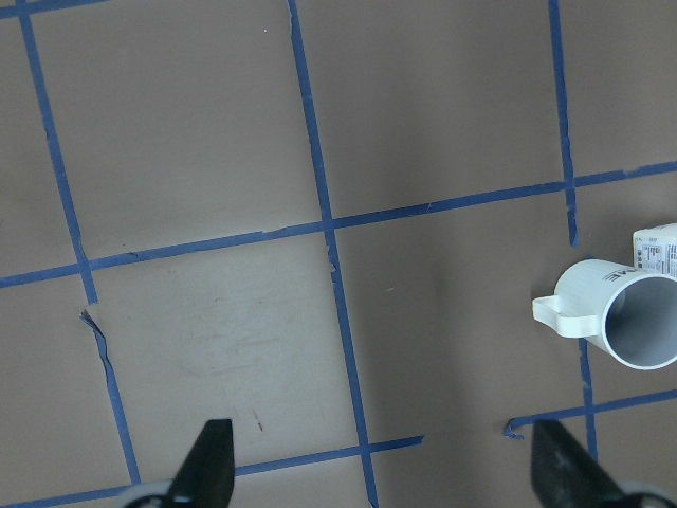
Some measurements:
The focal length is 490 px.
pixel x=501, y=243 depth value (cm): 49
pixel x=639, y=61 camera distance (cm): 47
pixel x=59, y=362 range from camera (cm): 49
estimated 3D distance, pixel x=197, y=223 to pixel x=639, y=61 (cm): 46
distance camera to pixel x=140, y=191 (cm): 47
